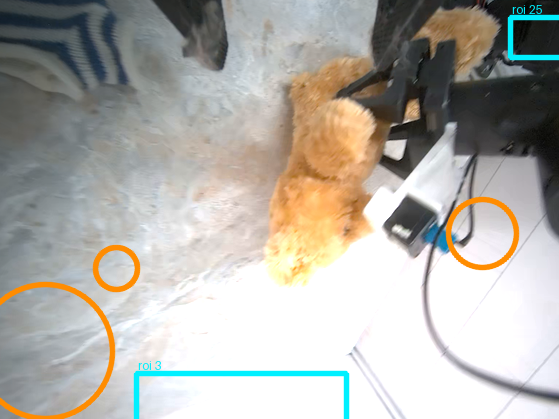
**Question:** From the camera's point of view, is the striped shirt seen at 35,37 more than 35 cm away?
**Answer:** nope

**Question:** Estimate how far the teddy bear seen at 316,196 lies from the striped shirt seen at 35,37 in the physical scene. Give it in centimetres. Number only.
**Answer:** 22.7

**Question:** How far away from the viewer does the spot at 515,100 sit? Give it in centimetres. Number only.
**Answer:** 16.0

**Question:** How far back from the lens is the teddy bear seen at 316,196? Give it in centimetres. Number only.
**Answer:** 23.2

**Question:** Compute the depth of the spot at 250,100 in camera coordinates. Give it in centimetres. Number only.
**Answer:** 26.7

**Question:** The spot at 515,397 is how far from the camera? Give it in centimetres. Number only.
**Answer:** 48.7

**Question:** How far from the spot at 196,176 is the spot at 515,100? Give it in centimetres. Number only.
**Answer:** 29.3

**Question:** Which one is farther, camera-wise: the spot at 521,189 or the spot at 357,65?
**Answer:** spot at 521,189

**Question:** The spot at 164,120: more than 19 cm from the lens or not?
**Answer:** yep

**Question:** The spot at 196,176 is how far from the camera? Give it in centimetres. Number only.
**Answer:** 28.2

